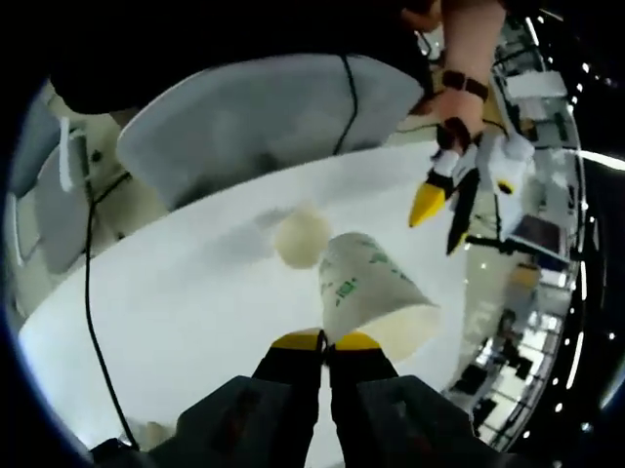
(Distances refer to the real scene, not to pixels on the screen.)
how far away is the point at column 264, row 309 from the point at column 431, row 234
438 mm

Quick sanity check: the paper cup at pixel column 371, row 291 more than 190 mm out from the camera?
No

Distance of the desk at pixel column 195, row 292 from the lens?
275 mm

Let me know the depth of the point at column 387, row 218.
419 mm

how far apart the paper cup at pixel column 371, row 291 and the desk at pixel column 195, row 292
296 mm

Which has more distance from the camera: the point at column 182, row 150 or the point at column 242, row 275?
The point at column 242, row 275

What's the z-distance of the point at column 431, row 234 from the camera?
494 mm

